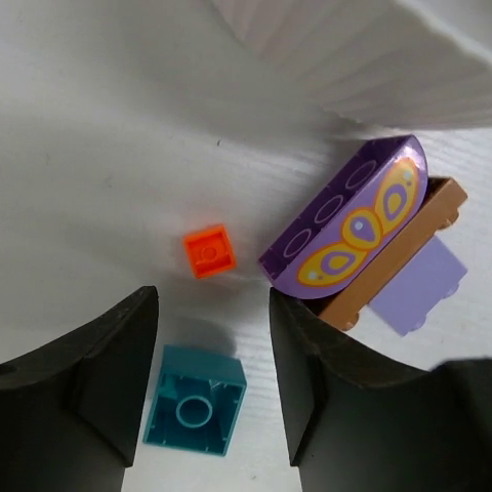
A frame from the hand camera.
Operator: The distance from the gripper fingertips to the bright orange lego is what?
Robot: Right now, the bright orange lego is 1.5 centimeters from the gripper tips.
